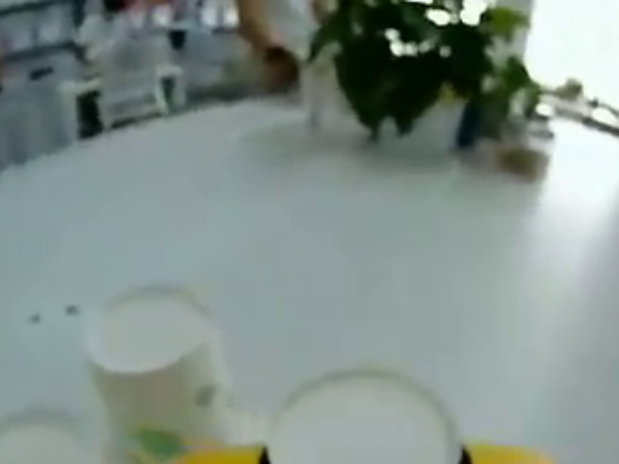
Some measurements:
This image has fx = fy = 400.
The white round table at 463,250 and the point at 163,97 are 2583 mm apart.
The white round table at 463,250 is at a depth of 362 mm.
The point at 163,97 lies at roughly 2474 mm from the camera.
Of the point at 612,412 and the point at 532,6, the one sitting further away is the point at 532,6.
